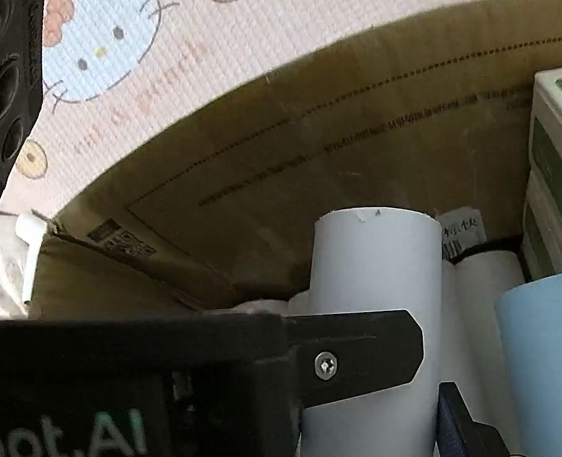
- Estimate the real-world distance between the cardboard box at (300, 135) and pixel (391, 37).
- 42 mm or so.
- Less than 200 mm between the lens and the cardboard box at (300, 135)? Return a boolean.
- true
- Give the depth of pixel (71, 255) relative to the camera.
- Roughly 157 mm from the viewpoint.
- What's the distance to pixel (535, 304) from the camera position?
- 88 mm, roughly.
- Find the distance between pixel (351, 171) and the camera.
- Looks like 131 mm.
